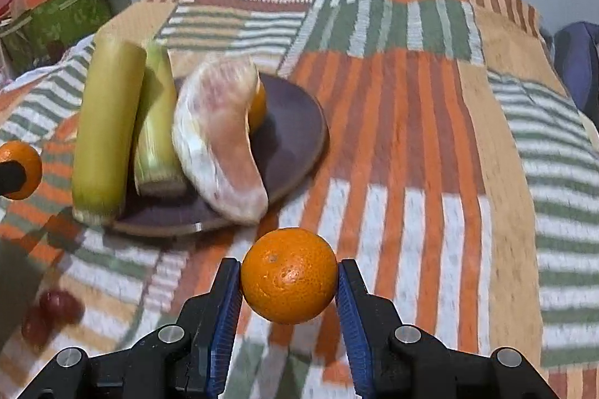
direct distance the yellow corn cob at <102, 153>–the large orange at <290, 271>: 5 inches
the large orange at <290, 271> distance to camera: 4 inches
